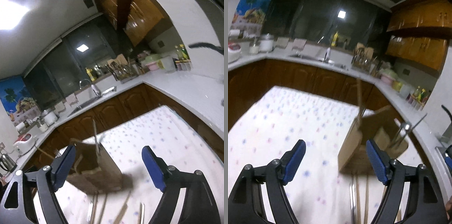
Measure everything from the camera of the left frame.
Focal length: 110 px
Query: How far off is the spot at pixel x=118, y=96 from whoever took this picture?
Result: 49.7 in
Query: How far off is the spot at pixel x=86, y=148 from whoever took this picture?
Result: 10.7 in
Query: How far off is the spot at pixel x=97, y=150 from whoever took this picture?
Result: 9.4 in
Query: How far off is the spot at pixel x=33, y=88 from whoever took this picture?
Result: 77.6 in
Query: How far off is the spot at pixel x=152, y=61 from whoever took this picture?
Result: 52.9 in
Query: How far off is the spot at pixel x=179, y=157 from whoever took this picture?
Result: 9.5 in
